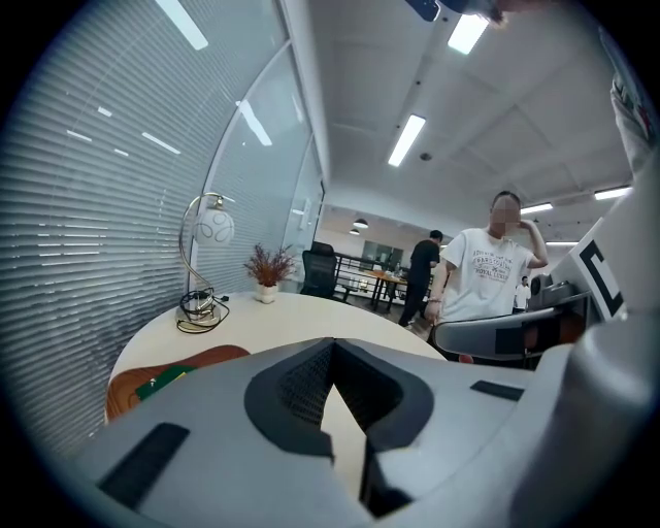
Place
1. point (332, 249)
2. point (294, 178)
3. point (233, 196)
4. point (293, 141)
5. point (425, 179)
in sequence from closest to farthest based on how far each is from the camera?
point (233, 196), point (293, 141), point (294, 178), point (332, 249), point (425, 179)

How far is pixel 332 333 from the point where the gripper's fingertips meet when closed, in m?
0.471

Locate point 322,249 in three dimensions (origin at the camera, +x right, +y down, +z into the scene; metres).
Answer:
(-0.121, -0.168, 2.019)

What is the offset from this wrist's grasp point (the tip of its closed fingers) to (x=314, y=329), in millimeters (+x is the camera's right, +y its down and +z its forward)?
(-72, 193, 429)

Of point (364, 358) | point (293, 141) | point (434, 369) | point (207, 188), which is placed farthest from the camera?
point (293, 141)

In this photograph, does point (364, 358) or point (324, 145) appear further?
point (324, 145)

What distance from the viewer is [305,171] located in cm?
174.8

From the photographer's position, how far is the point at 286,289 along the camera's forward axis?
209.4 cm

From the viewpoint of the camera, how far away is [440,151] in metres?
2.136

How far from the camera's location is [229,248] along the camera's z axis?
0.788m

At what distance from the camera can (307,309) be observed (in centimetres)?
70.5

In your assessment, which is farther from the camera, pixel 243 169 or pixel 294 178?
pixel 294 178

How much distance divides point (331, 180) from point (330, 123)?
1462 mm

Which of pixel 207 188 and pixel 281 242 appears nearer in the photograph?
pixel 207 188

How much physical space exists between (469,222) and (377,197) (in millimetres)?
2553

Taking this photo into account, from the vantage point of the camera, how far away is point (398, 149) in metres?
2.020

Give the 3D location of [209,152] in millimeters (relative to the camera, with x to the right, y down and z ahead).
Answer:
(-506, -458, 468)

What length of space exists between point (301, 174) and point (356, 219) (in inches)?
99.99

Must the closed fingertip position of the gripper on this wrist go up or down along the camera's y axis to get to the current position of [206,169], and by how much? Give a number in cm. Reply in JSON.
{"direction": "up", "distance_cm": 44.0}

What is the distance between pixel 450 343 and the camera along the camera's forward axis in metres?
0.103

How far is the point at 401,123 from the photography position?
1804 millimetres

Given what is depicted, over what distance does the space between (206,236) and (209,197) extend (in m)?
0.333

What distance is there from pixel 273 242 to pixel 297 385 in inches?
56.95

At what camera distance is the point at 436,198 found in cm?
322.3

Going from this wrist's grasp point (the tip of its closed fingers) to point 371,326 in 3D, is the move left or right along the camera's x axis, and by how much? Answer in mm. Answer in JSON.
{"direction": "right", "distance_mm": 170}

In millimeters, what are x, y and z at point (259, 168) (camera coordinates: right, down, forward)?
(-456, -591, 848)

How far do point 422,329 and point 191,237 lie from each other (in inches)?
126.47
